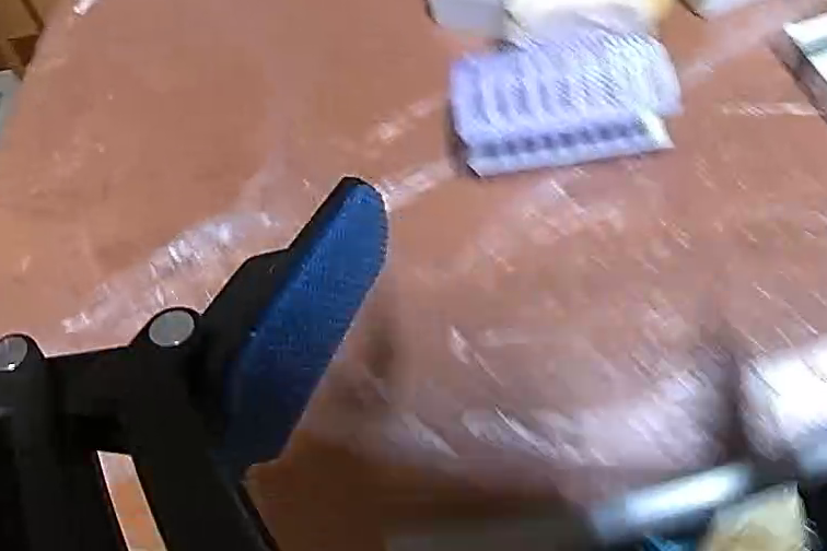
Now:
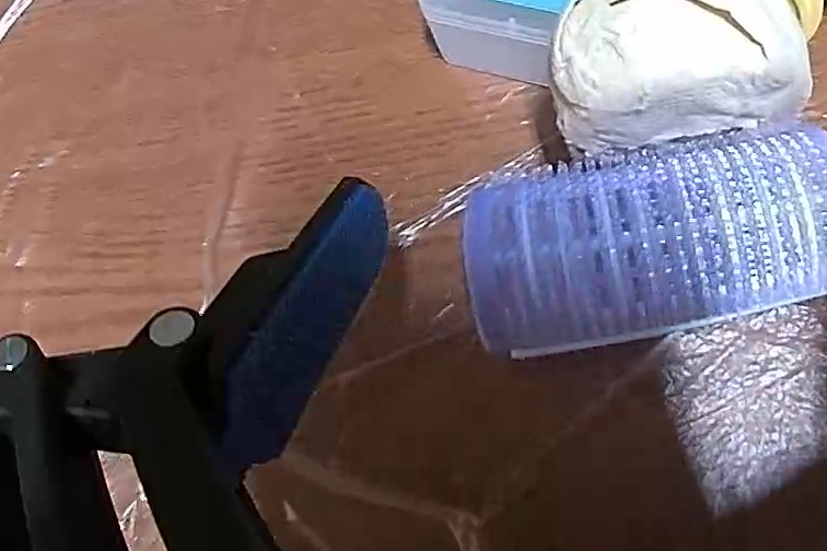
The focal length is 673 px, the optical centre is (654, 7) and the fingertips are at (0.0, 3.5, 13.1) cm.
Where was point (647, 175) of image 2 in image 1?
[552, 50]
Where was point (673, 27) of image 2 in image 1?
out of view
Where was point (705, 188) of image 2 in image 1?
[583, 54]
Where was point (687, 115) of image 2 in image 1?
[576, 24]
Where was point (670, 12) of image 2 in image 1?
out of view
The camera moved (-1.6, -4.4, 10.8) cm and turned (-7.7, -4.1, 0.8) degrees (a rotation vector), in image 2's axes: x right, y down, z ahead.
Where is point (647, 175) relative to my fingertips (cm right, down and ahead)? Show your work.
Same point in image 1: (552, 50)
Lens distortion: small
Without the rotation = (552, 50) rotated by (7.7, 4.1, -0.8) degrees = (601, -40)
Shift in y = -40 - 175 = -215 px
Pixels from centre = -40 - 7 = -47 px
Depth = (focal length * move down - pixels from centre * move ahead) / shift = (673 * (-4.4) - (-47) * 10.8) / (-215) = (-2961.2 - (-507.6)) / (-215) = -2453.6 / (-215) = 11.4 cm
Right of the camera = (x - centre x) * depth / focal length = (647 - 654) * 11.4 / 673 = -0.1 cm
Down from the camera = (y - centre y) * depth / focal length = (175 - 7) * 11.4 / 673 = 2.8 cm
From the fingertips = (right, down, depth) - fingertips = (-0.1, 2.8, 11.4) - (0.0, 3.5, 13.1) = (-0.1, -0.7, -1.7) cm
Would the fingertips close on that exact spot? yes
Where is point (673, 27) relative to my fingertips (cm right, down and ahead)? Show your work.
Same point in image 1: out of view, so can't triangulate
Depth ~ 12.1 cm
Right of the camera = (x - centre x) * depth / focal length = (673 - 654) * 12.1 / 673 = 0.3 cm
Down from the camera = (y - centre y) * depth / focal length = (27 - 7) * 12.1 / 673 = 0.4 cm
From the fingertips = (right, down, depth) - fingertips = (0.3, 0.4, 12.1) - (0.0, 3.5, 13.1) = (0.3, -3.1, -1.0) cm
Would the fingertips close on that exact spot? no
